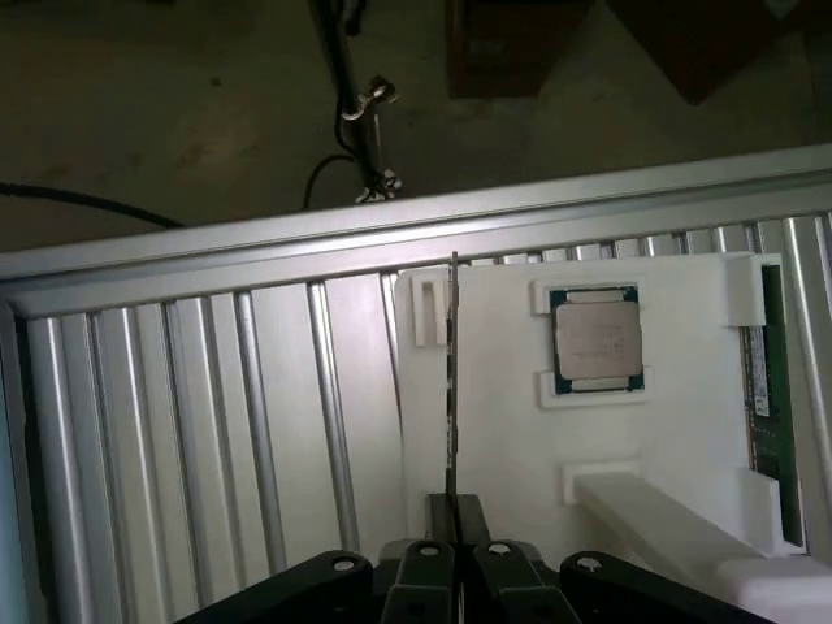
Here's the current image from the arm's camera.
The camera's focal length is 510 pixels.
### Any idea how wide the processor chip is, in inches? Just the number.
1.7

### In this picture, how far from the camera is the processor chip, in inches? Just the number.
10.0

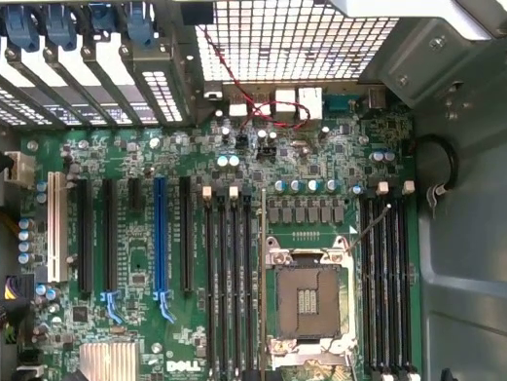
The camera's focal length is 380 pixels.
### In this picture, how far from the camera is the motherboard, in inches? Just the number.
12.2

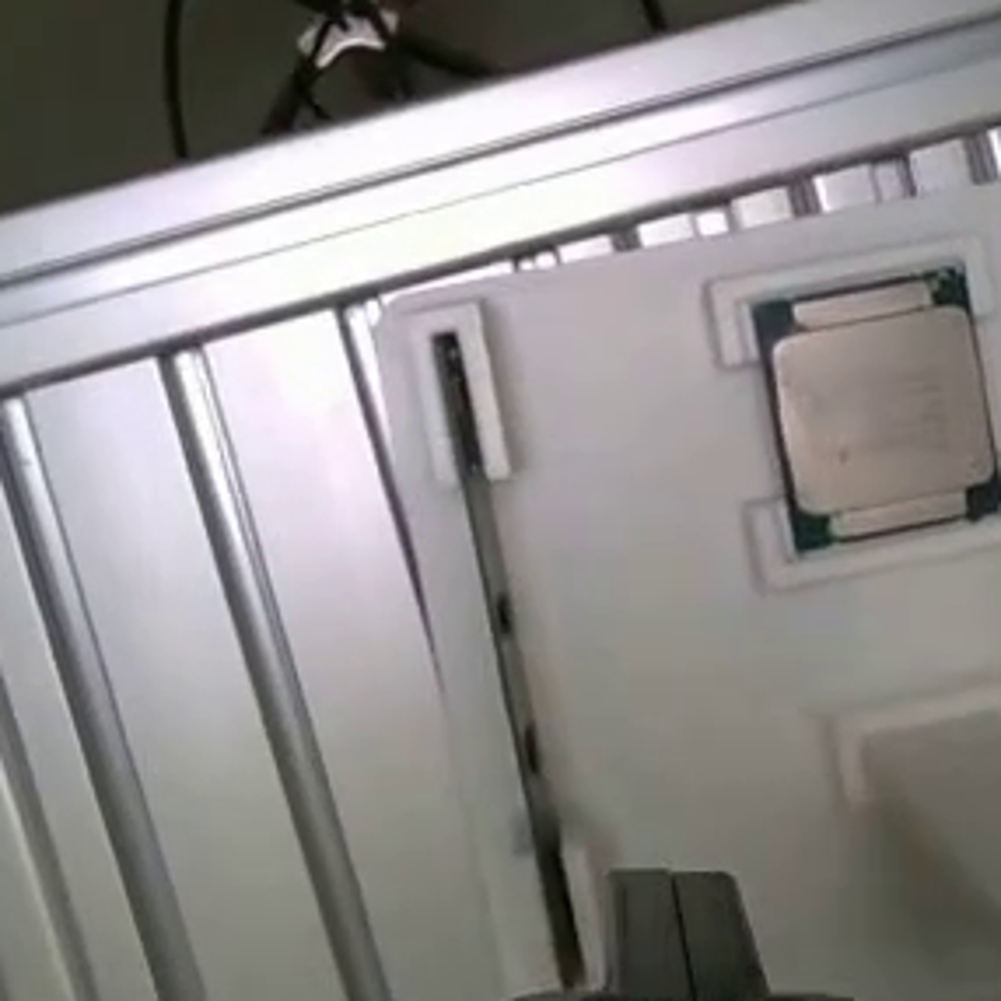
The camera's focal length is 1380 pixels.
### In this picture, how far from the camera is the processor chip, in inches? Just the number.
11.0

